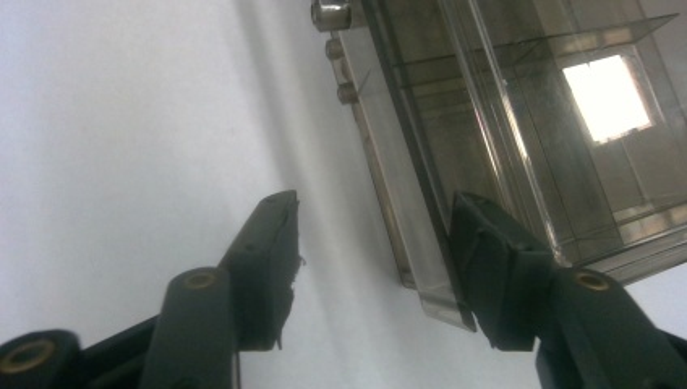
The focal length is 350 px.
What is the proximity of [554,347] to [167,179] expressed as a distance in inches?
7.02

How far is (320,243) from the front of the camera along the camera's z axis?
19.0 centimetres

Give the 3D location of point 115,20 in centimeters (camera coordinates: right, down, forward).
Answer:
(-12.3, -9.5, 19.0)

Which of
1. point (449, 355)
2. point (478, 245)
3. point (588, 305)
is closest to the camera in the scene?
point (588, 305)

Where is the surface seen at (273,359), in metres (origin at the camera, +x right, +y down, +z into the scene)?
(-0.035, 0.083, 0.177)

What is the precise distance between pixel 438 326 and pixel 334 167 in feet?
0.34

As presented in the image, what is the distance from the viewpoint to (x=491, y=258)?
77 mm

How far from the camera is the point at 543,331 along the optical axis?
0.07 meters

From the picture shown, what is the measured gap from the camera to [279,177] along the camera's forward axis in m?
0.19

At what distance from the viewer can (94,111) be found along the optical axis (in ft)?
0.59

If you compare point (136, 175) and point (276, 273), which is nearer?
point (276, 273)

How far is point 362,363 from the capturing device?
0.18 meters

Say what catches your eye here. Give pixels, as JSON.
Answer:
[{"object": "smoky clear box", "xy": [519, 120]}]

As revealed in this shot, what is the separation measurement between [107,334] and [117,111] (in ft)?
0.37

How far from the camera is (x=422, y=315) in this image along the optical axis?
0.635 feet

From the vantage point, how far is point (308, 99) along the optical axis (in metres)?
0.20

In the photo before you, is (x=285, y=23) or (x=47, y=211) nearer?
(x=47, y=211)

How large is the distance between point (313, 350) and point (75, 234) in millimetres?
131
